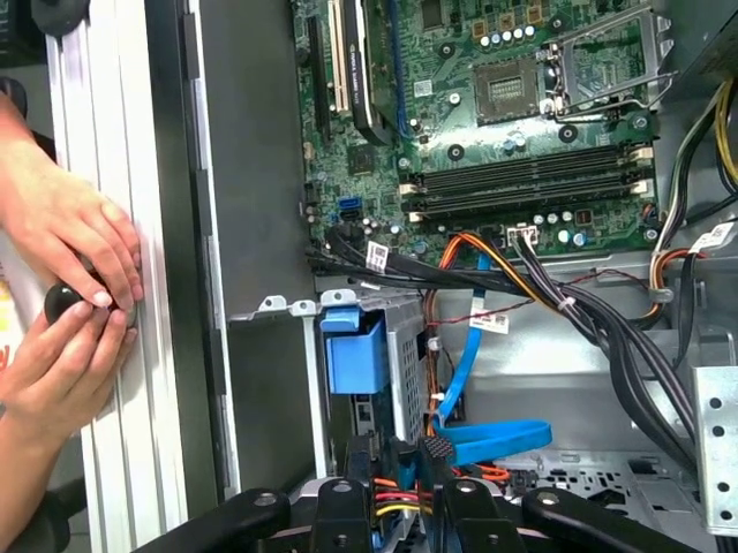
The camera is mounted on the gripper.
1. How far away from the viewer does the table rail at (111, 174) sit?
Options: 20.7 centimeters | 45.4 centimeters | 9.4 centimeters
45.4 centimeters
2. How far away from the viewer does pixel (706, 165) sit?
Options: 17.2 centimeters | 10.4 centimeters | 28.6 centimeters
28.6 centimeters
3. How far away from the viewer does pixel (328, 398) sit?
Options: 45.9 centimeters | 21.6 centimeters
21.6 centimeters
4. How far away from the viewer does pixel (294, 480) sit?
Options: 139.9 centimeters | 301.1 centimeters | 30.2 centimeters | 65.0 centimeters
30.2 centimeters
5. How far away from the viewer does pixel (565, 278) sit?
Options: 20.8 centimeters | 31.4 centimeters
31.4 centimeters
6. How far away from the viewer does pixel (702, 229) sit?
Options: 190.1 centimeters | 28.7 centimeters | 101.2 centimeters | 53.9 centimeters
28.7 centimeters
